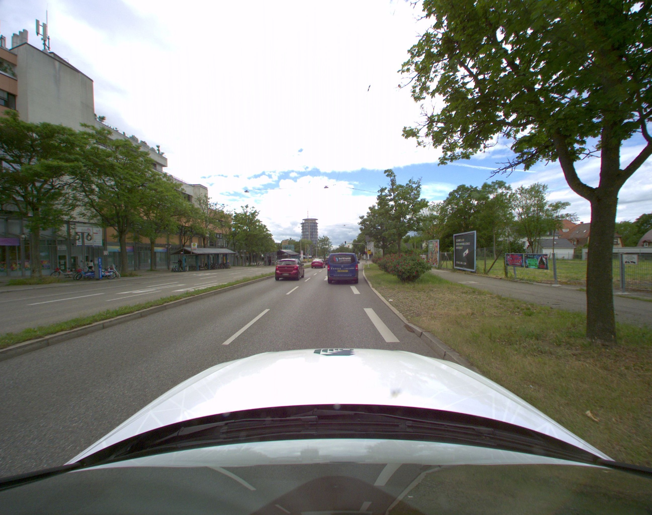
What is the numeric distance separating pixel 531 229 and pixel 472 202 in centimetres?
1204

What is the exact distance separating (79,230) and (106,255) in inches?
154

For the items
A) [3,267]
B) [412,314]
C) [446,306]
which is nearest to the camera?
[412,314]

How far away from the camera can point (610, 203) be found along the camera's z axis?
355cm

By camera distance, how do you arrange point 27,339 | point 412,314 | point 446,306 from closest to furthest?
point 27,339
point 412,314
point 446,306

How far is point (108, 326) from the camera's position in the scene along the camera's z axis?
540cm

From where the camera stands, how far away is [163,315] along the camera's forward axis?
6661 mm

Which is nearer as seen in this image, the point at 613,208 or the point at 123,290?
the point at 613,208

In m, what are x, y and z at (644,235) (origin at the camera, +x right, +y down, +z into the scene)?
(89.55, -5.74, 69.50)

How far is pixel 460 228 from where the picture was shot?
51541mm

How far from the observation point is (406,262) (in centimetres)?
1285

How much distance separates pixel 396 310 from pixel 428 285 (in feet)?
17.0

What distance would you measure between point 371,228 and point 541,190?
34.5 metres

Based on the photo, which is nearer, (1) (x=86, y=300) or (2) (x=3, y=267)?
(1) (x=86, y=300)

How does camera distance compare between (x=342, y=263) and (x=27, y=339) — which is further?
(x=342, y=263)

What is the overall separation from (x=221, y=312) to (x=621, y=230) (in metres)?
119

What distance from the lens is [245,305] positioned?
7978mm

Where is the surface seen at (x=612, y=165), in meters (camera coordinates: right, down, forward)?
(4.12, -1.30, 3.57)

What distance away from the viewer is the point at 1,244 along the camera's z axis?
21758 mm

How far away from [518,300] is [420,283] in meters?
4.98

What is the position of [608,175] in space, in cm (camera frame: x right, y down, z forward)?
(410, -117, 359)

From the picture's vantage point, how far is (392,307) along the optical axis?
24.4 feet

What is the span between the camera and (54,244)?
87.6 ft
